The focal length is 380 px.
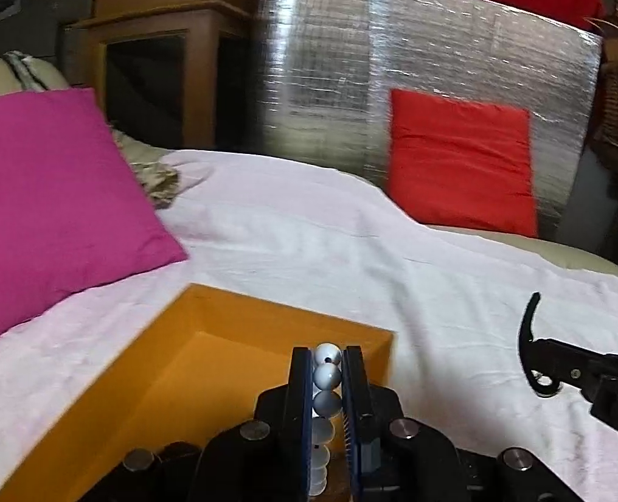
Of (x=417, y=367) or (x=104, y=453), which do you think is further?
(x=417, y=367)

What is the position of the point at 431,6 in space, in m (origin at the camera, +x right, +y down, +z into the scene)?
(0.330, -0.677, 0.831)

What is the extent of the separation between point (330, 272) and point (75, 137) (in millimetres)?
435

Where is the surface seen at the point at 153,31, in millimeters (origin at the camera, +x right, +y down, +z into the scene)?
(-402, -564, 782)

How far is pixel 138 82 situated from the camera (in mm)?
867

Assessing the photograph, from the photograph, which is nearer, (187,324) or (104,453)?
(104,453)

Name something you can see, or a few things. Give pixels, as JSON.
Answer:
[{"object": "bracelet", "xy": [326, 394]}]

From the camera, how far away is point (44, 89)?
67.3 centimetres

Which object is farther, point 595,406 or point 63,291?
point 63,291

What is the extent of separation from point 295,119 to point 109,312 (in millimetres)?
831

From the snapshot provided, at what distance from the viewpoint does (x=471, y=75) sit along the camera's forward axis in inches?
35.34

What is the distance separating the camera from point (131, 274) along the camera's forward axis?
471 millimetres

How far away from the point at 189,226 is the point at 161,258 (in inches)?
5.00

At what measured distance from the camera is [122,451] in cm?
23.7

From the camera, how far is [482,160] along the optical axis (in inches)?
33.82

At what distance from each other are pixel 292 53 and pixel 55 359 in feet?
3.16

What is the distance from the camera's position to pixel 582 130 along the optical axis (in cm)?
86.5

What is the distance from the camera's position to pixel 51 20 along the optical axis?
9.430 feet
